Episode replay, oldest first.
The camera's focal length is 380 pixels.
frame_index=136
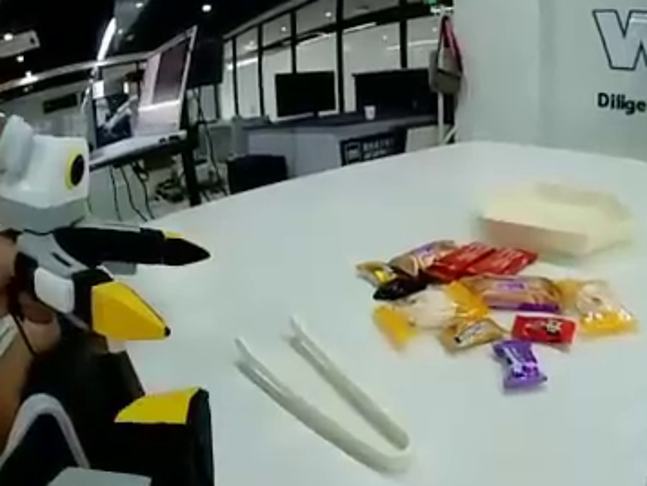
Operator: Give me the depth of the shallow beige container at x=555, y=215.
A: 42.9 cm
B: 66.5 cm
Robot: A
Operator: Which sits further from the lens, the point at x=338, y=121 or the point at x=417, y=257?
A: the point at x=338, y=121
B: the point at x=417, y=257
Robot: A
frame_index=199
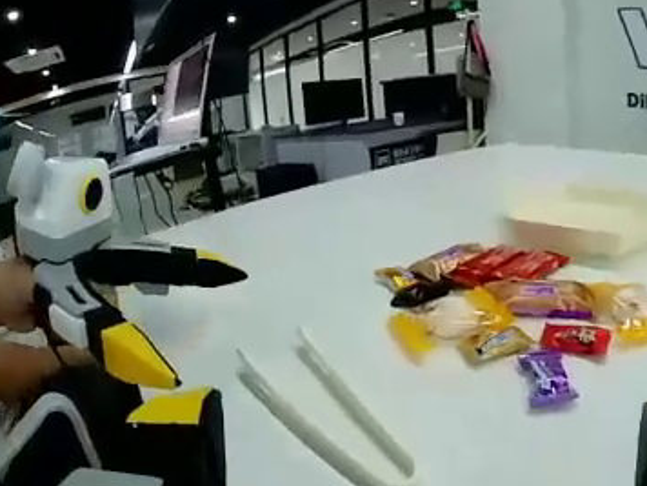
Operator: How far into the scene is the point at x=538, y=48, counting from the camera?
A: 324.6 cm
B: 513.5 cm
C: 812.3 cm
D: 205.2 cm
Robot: D
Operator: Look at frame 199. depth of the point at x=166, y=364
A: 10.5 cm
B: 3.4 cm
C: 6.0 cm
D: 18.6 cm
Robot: D
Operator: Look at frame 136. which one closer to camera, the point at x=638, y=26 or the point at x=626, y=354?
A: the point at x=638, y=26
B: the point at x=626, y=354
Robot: B
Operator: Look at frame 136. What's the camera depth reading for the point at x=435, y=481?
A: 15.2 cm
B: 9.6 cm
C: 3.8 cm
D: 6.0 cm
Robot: A
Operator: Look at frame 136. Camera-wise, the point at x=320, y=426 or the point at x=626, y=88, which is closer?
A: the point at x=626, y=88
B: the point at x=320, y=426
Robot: B
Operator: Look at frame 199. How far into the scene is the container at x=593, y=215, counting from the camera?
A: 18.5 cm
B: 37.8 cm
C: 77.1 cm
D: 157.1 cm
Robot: B
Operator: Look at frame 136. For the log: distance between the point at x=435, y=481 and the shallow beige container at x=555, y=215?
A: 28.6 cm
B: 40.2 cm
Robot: B
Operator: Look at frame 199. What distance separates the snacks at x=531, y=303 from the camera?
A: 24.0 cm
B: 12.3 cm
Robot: A
